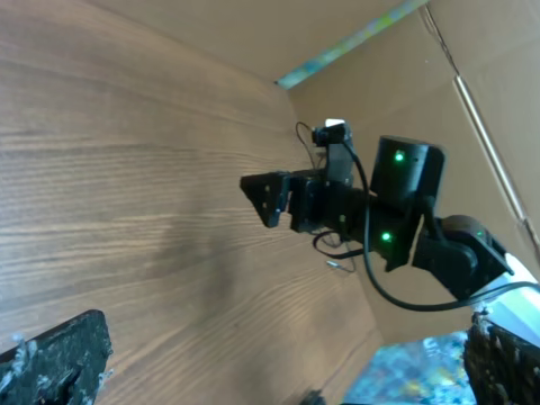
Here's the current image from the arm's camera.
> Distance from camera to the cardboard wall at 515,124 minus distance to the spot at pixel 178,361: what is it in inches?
12.9 inches
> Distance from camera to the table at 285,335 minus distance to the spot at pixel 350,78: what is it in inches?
-13.8 inches
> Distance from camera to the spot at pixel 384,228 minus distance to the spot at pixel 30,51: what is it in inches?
-4.6 inches
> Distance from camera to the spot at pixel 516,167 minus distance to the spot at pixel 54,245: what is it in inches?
15.5 inches
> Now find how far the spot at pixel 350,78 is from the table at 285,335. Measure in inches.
28.6 inches
